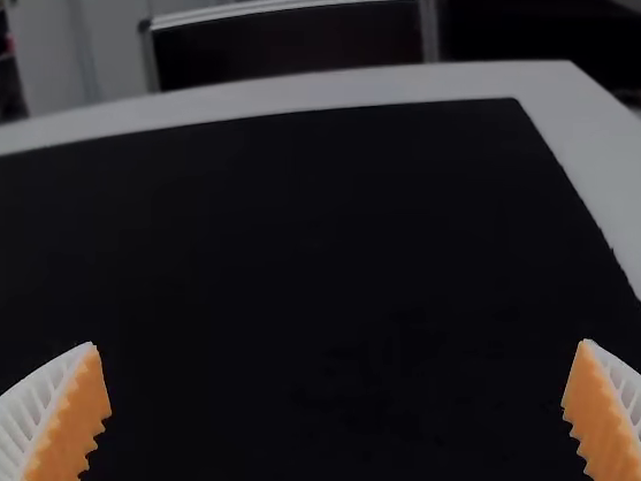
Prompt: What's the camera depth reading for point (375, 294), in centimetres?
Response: roughly 47.0cm

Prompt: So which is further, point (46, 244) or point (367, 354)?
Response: point (46, 244)

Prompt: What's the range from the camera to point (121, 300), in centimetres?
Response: roughly 50.0cm

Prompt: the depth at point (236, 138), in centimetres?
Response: roughly 80.2cm

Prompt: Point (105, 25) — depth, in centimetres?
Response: roughly 344.8cm

